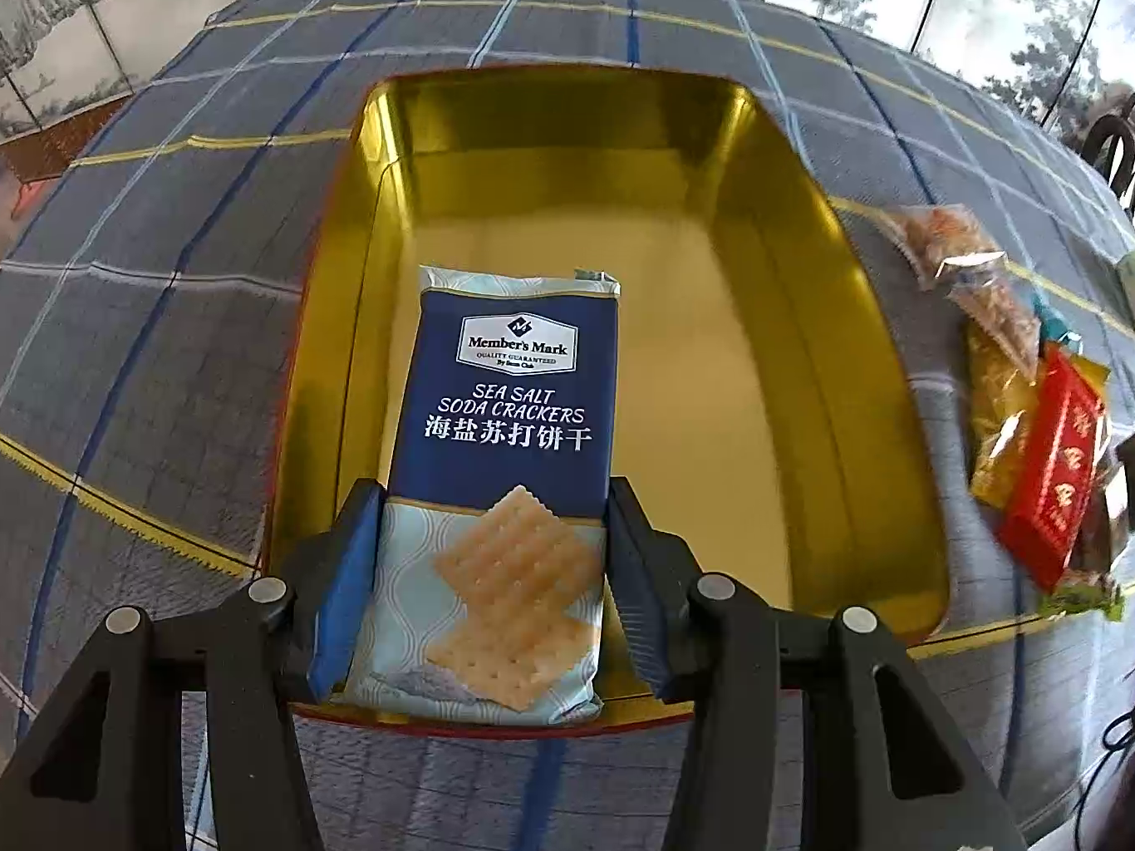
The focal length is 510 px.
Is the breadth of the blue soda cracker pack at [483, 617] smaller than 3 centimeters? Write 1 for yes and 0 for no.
0

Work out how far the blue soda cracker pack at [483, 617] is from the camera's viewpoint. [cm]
Looks like 9.7 centimeters.

